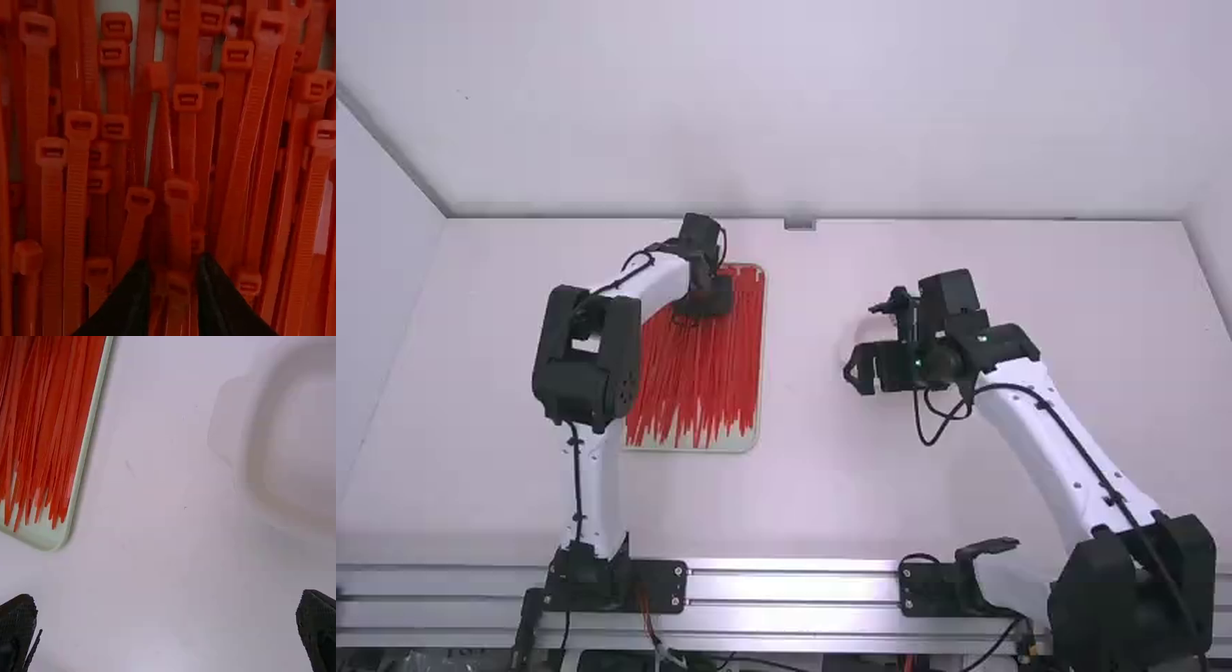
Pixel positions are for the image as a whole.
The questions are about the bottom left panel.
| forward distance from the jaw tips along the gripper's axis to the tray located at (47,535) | 20.6 centimeters |
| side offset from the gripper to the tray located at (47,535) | left: 14.3 centimeters |
